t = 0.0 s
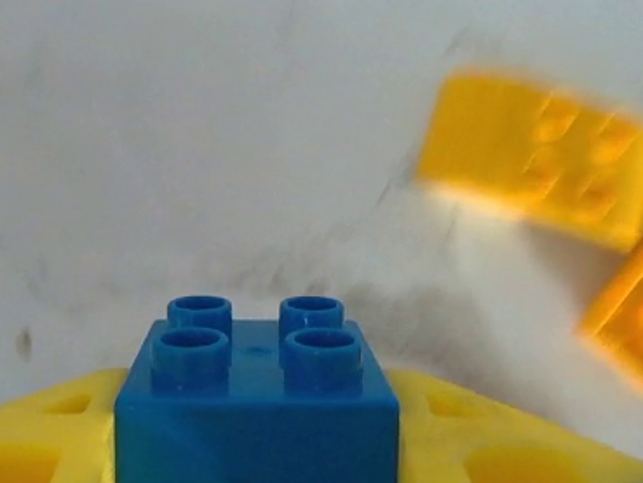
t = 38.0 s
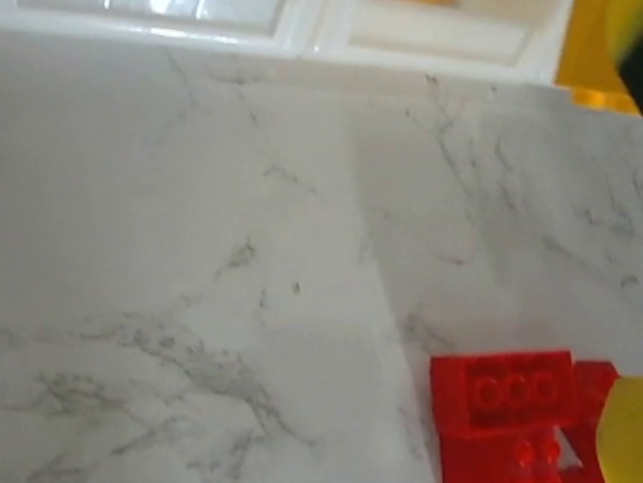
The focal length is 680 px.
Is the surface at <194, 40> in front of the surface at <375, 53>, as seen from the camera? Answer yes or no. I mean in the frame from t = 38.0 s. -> Yes
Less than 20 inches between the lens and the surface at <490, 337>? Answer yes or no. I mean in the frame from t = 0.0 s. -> Yes
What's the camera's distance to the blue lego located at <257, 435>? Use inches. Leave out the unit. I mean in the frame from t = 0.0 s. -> 3.1
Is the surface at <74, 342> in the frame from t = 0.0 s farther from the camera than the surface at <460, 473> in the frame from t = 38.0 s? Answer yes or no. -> No
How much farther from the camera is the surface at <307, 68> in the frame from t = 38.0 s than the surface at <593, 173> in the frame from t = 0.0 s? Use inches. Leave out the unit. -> 4.5
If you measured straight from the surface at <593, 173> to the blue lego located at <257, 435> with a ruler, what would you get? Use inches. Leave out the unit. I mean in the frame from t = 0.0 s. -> 5.2
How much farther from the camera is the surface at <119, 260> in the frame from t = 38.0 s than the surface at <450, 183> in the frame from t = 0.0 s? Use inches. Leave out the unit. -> 2.3
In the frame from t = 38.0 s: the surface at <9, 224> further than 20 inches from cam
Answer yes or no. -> No
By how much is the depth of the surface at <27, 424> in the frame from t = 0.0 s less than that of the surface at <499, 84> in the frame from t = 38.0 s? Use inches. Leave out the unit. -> 11.0
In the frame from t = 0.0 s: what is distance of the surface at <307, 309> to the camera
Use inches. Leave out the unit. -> 4.2
